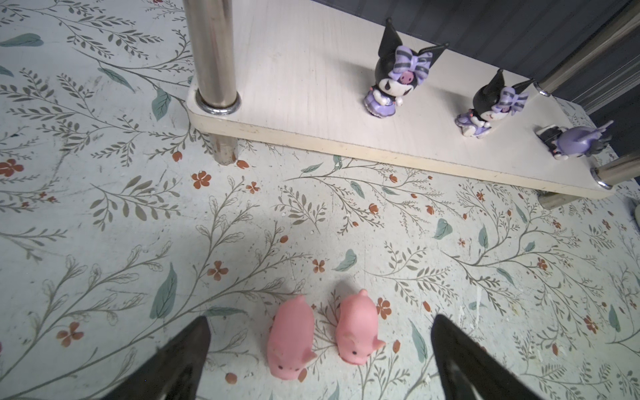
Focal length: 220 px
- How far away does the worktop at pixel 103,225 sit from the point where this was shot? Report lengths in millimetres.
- It's about 168 millimetres away.
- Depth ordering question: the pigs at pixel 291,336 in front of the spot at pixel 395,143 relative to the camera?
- Yes.
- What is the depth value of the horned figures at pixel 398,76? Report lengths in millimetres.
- About 168 millimetres.
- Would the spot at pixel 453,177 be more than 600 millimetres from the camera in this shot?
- No.
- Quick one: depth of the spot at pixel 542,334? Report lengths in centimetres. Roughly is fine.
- It's about 24 centimetres away.
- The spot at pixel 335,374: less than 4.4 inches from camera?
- No.
